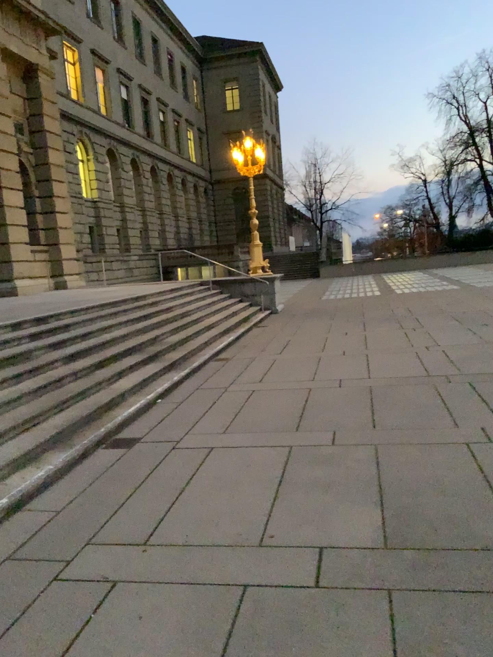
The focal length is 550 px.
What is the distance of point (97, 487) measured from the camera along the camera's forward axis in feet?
14.2

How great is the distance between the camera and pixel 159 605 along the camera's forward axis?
9.14 ft

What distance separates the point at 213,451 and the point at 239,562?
182 cm

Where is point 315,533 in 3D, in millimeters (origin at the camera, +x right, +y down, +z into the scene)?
(432, 1303, 3348)

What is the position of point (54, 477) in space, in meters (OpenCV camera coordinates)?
(-1.59, 1.30, 4.55)

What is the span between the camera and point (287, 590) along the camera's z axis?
281 centimetres

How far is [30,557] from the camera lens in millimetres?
3373

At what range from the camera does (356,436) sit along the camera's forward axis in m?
4.92

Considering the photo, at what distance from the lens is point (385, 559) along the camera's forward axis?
9.85 feet

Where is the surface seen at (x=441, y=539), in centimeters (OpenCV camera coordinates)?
(113, 126, 315)

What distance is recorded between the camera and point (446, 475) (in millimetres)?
3973

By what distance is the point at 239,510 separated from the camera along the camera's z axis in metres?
3.74

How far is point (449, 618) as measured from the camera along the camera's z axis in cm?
249

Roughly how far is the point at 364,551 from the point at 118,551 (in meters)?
1.48
